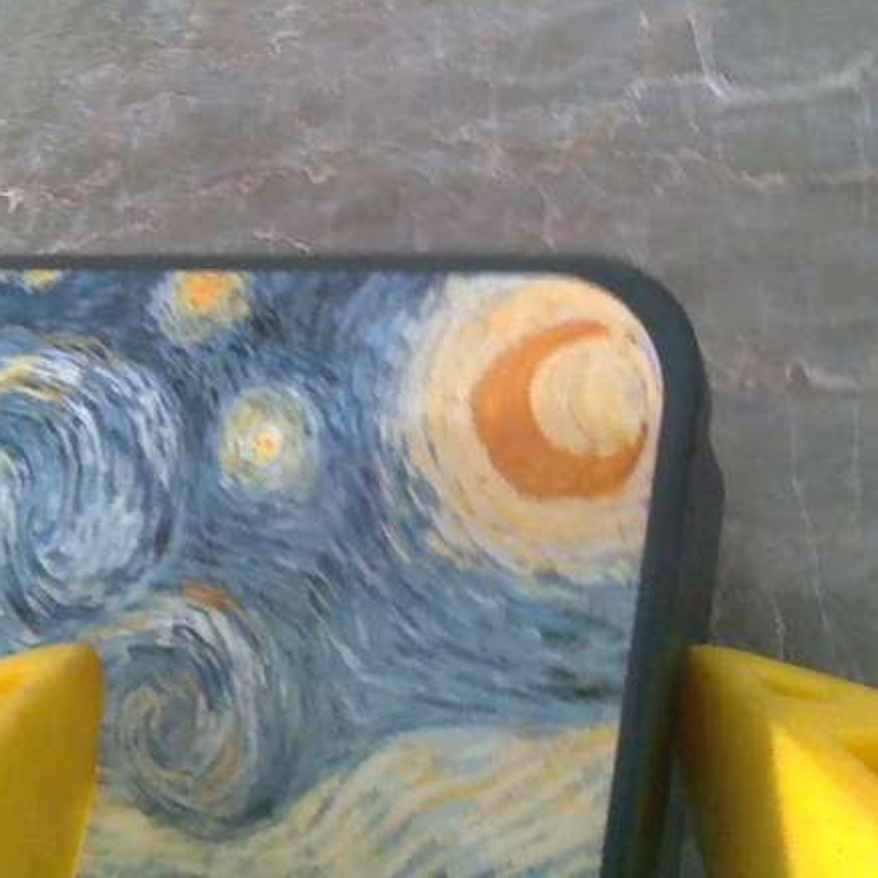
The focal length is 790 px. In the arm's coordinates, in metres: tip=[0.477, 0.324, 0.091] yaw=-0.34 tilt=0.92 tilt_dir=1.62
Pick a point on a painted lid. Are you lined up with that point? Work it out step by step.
Painted lid: at (340, 515)
Where the gripper would land if lowered vertically: (390, 683)
Offset right in the image: about -0.001 m
Offset up in the image: about 0.019 m
Image right, in the arm's axes = (cos(yaw), sin(yaw)) = (cos(-0.34), sin(-0.34)) = (0.943, -0.333)
Image up, in the arm's axes = (-sin(yaw), cos(yaw)) = (0.333, 0.943)
Move = offset right * image right + offset up * image up = -0.001 * (0.943, -0.333) + 0.019 * (0.333, 0.943) = (0.005, 0.018) m
Target = tip + move = (0.477, 0.324) + (0.005, 0.018) = (0.482, 0.342) m
Length of the move = sqrt(0.005^2 + 0.018^2) = 0.019 m
Lined up (within 0.02 m)? 0.019 < 0.02, so yes
